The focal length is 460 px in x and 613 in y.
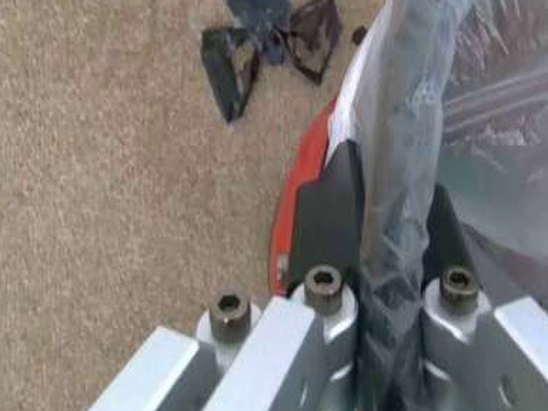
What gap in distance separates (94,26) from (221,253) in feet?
0.558

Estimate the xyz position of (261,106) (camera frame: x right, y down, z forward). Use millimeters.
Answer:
(-10, -65, 403)

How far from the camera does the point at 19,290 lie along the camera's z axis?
0.359 metres

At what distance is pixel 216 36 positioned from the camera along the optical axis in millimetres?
396

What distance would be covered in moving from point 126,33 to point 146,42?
16 mm

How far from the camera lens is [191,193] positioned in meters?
0.388

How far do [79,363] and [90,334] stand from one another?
0.017 meters

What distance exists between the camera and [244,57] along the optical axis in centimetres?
40.1

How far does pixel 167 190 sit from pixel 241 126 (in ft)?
0.239

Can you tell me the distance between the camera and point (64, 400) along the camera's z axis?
35.8 centimetres

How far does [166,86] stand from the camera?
389 millimetres

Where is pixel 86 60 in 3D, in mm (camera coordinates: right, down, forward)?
(-147, -86, 378)

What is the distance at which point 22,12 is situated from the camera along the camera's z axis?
1.218ft

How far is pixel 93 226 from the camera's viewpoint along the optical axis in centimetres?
37.2

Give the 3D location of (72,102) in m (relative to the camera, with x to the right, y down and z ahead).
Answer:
(-0.156, -0.061, 0.375)

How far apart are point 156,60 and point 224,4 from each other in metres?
0.069

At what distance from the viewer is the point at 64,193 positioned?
14.55 inches

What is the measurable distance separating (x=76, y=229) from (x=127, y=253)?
0.040 metres
